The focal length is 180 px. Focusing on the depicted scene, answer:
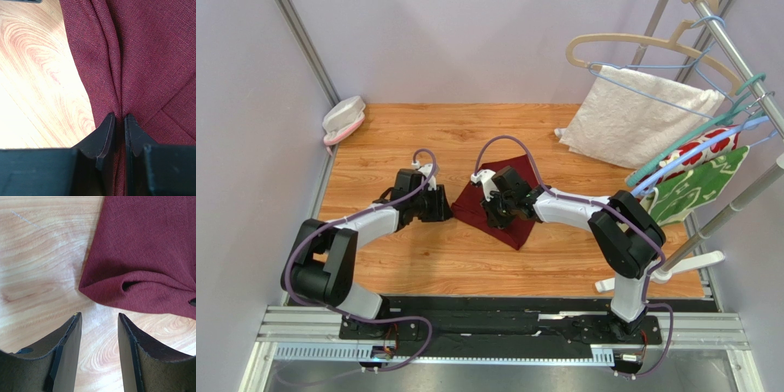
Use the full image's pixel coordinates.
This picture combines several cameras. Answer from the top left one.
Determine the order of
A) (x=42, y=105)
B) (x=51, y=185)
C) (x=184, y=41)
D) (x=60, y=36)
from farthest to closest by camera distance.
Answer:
(x=42, y=105), (x=60, y=36), (x=184, y=41), (x=51, y=185)

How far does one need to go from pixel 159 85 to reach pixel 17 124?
0.513 feet

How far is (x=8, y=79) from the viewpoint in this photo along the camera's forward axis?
0.193 metres

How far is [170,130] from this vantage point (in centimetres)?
14.9

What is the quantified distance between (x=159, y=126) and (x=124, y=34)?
85mm

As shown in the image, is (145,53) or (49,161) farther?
(145,53)

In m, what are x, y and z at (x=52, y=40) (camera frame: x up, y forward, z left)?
(0.054, 0.169, 0.042)

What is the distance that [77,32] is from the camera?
0.143m

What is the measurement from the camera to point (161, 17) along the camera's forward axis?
134mm

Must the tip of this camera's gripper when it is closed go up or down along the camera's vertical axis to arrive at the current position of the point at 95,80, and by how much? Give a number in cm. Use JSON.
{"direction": "up", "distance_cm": 3.1}

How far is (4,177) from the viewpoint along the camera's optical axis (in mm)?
33

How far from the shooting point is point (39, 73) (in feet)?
0.594

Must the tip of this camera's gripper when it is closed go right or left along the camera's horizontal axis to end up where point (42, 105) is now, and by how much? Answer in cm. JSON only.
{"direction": "left", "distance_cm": 7.4}

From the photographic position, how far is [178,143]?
0.150 m

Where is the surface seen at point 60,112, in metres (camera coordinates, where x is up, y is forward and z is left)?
(-0.015, 0.184, 0.037)

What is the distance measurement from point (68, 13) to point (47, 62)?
53mm

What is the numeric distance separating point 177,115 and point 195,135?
0.024 meters

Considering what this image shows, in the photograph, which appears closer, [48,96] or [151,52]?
[151,52]

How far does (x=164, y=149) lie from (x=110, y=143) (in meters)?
0.058

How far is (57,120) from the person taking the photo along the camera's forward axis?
0.187 meters

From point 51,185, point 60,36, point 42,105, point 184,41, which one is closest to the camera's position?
point 51,185

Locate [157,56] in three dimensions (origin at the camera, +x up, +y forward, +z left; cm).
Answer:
(3.4, 13.8, -4.8)

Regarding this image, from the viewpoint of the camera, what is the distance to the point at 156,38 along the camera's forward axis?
137 millimetres

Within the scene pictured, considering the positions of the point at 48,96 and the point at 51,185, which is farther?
the point at 48,96

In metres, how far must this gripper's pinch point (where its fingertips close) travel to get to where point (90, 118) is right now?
0.036

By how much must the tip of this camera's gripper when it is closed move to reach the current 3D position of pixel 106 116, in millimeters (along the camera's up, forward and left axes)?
(2, -14, 11)

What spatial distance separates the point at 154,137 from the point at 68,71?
102 millimetres
